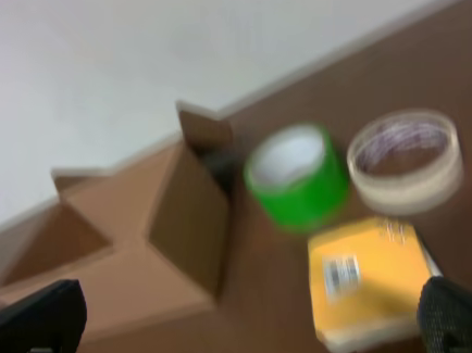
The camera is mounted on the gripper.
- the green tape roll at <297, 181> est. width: 7.8 cm
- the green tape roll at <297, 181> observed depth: 29.6 cm
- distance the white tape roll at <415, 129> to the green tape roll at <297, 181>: 12.5 cm
